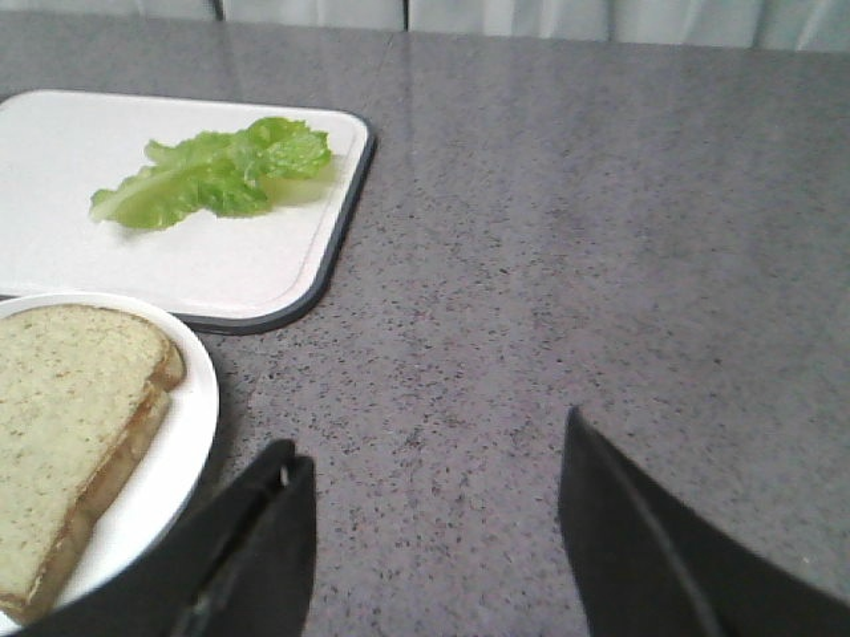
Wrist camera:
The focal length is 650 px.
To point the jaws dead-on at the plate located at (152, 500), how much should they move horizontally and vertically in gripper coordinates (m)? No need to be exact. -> Go 0.12 meters left and 0.10 meters down.
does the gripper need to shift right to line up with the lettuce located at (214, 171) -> No
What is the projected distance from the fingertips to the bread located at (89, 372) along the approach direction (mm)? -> It's 176 millimeters.
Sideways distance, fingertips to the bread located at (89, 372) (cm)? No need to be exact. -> Probably 16 centimeters left.
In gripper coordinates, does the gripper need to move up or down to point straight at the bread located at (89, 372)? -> It's down.
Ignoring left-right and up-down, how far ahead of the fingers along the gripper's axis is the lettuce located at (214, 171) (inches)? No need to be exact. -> Around 13 inches forward.
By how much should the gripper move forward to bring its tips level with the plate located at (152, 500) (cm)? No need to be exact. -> Around 13 centimeters forward.
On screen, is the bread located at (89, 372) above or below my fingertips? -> In the image, the bread located at (89, 372) is above the fingertips.
